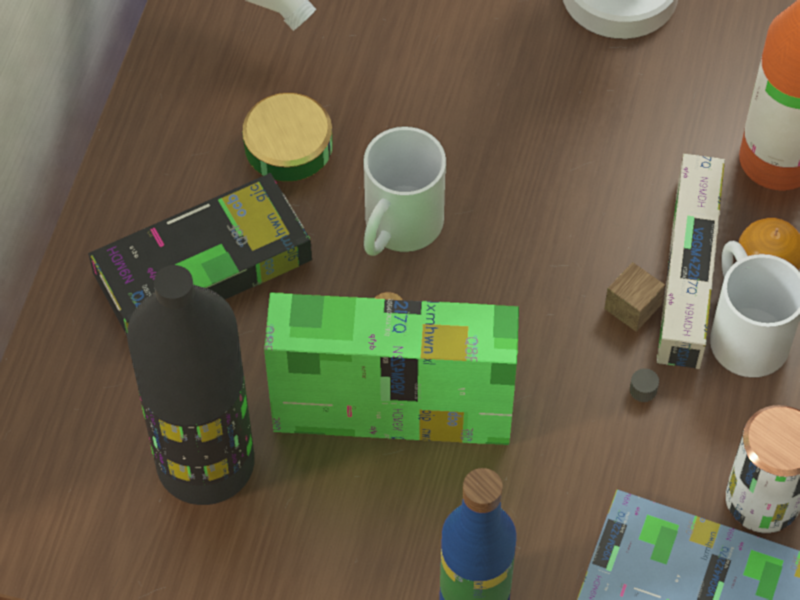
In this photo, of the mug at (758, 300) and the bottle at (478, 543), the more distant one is the mug.
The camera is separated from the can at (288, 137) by 2.06 metres.
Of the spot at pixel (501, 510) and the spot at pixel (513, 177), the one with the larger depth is the spot at pixel (513, 177).
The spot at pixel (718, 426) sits 1.95 metres from the camera.
